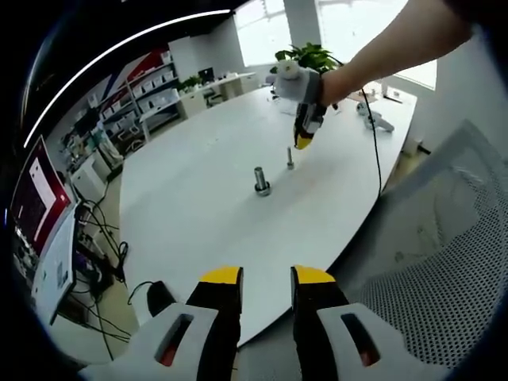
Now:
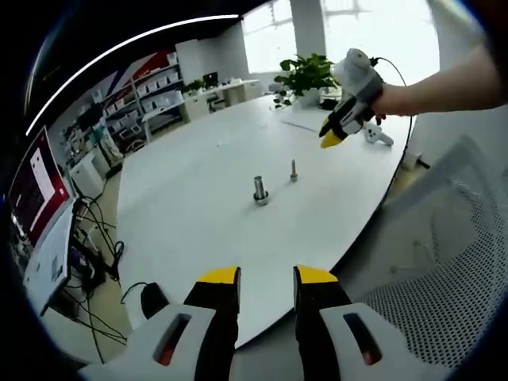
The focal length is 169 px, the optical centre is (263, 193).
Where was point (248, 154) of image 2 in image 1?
[247, 146]
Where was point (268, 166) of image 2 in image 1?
[267, 156]
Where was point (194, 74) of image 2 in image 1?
[189, 71]
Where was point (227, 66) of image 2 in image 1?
[222, 61]
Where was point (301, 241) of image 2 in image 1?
[303, 232]
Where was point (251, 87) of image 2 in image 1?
[247, 80]
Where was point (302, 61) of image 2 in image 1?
[297, 51]
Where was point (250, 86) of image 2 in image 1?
[246, 79]
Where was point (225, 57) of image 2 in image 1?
[219, 52]
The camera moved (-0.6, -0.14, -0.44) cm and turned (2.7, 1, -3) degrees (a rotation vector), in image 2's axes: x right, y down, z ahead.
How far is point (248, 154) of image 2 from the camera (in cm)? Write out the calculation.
Same point in image 1: (247, 146)
Lens distortion: small
Without the rotation = (247, 146) rotated by (-2.7, -1, 3) degrees = (246, 154)
Shift in x = 246 - 248 = -2 px, too small to triangulate
Depth ≈ 56.4 cm
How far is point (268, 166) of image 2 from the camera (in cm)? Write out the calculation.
Same point in image 1: (267, 156)
Lens distortion: small
Without the rotation = (267, 156) rotated by (-2.7, -1, 3) degrees = (266, 164)
Shift in x = 266 - 268 = -2 px, too small to triangulate
Depth ≈ 49.7 cm
